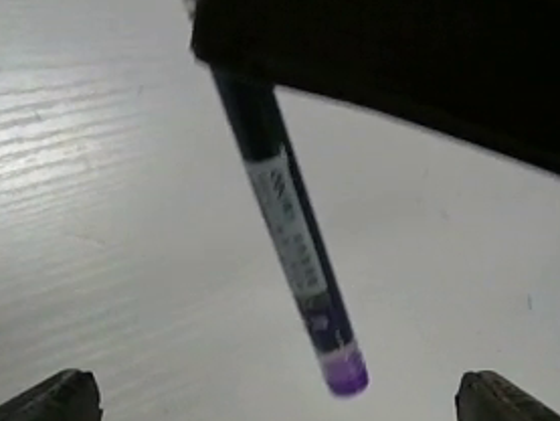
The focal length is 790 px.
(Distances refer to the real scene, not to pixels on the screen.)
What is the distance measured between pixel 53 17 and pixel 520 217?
0.770 ft

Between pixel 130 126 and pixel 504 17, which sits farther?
pixel 130 126

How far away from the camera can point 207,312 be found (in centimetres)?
25.9

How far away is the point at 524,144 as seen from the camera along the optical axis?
12.4cm

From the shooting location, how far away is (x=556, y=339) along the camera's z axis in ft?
1.230

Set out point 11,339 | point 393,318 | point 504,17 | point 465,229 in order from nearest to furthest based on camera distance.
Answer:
point 504,17, point 11,339, point 393,318, point 465,229

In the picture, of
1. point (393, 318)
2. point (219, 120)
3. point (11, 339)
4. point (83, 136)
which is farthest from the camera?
point (393, 318)

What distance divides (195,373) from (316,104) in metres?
0.123

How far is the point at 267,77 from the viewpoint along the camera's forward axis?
0.429 ft

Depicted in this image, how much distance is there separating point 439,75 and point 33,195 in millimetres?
148

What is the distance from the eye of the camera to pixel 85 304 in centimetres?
23.5

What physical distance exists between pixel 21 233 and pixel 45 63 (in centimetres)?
5.6

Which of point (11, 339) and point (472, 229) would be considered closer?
point (11, 339)

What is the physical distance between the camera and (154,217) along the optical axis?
0.848ft

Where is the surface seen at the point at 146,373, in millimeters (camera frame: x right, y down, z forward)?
(-41, 50, 239)

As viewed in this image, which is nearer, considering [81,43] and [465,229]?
[81,43]

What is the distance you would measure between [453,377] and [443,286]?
0.128 ft

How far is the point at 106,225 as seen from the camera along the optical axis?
0.247 meters

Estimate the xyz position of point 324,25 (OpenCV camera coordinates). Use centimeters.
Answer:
(0.7, -2.8, 12.5)

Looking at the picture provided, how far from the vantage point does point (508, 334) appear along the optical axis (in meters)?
0.352

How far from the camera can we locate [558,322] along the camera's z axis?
37.9 cm

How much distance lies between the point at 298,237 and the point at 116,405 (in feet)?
0.362

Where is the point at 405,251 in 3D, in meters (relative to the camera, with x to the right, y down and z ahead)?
(0.052, 0.017, 0.326)
